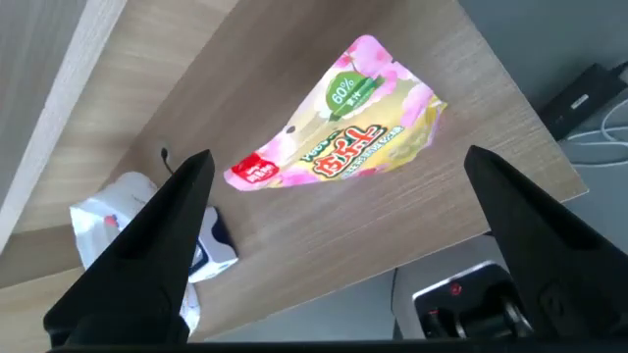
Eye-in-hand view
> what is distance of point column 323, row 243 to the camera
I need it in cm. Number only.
46.7
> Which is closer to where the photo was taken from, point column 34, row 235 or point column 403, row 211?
point column 403, row 211
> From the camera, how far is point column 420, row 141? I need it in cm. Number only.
32.9
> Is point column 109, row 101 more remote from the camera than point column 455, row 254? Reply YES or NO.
NO
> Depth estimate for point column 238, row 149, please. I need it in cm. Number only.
55.2
